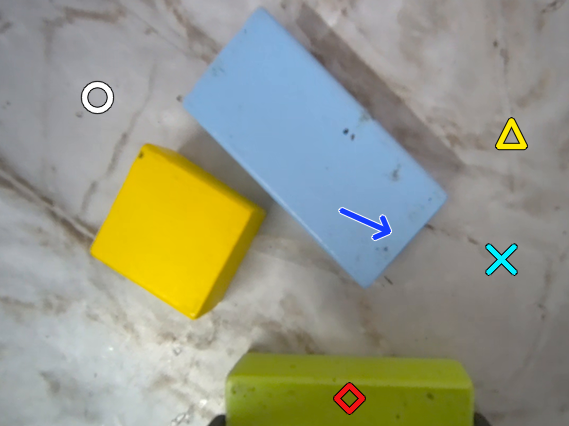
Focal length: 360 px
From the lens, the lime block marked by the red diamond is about 8.1 cm away.
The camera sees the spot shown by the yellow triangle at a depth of 8.7 cm.
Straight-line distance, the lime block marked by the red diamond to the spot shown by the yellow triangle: 7.6 cm.
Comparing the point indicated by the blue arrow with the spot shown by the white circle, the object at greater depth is the spot shown by the white circle.
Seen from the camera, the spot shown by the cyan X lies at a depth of 8.8 cm.
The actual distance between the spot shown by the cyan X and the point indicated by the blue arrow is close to 3.6 cm.
